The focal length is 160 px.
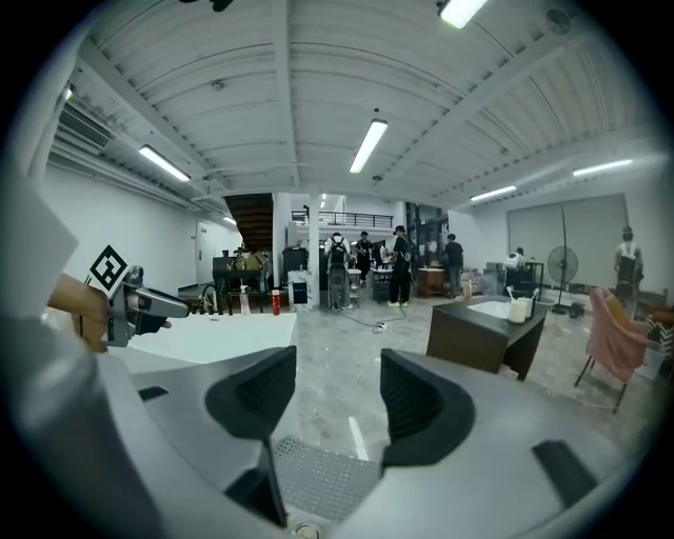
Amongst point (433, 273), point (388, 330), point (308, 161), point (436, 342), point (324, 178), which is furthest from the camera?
point (433, 273)

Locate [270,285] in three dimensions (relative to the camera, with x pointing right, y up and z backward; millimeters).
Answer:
(-1716, -333, -3645)

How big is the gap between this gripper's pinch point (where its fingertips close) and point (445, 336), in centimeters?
92.9

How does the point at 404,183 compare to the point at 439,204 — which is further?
the point at 439,204

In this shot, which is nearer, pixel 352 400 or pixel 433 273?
pixel 352 400

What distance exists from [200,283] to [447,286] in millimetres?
7596

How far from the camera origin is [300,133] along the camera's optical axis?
1844 mm

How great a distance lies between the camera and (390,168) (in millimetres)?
2844

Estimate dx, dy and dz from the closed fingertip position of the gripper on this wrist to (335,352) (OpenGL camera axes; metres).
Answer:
(-0.058, -0.854, -1.582)

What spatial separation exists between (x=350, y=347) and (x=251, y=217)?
428.8 centimetres

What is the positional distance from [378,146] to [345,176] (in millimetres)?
1141

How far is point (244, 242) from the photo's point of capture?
4514 mm

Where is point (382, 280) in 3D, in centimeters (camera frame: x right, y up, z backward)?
(104.9, -21.4, -392.6)

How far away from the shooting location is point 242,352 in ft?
2.310

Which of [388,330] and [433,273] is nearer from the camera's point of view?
[388,330]

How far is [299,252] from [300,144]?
2.202 meters

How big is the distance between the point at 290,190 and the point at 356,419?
13.067 ft

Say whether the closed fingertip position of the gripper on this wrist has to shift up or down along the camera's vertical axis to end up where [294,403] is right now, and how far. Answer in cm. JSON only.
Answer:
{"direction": "down", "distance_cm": 73.2}

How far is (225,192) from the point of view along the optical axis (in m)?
3.001

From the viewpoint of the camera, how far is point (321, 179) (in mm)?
3315

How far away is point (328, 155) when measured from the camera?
243.5 cm

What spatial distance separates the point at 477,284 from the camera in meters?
4.112

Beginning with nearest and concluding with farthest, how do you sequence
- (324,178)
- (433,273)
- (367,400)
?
(367,400) → (324,178) → (433,273)

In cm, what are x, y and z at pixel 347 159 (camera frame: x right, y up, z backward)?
(10.8, 208.3, -257.8)

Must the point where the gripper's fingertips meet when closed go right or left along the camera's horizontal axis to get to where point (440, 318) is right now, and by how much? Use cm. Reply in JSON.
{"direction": "right", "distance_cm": 57.7}

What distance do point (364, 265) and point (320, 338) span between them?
2.908m

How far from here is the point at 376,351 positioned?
1697 mm
